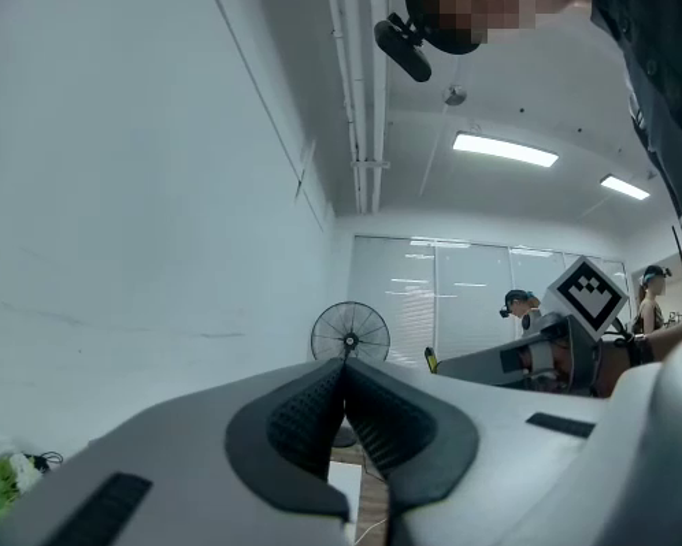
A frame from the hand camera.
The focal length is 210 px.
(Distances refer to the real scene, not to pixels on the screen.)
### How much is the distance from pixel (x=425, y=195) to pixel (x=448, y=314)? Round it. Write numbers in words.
One hundred sixty-four centimetres

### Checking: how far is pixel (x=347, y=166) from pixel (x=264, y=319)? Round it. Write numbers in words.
Two hundred forty-three centimetres

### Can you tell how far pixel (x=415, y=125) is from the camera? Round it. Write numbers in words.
Two hundred ten centimetres

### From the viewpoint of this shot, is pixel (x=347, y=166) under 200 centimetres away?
Nope

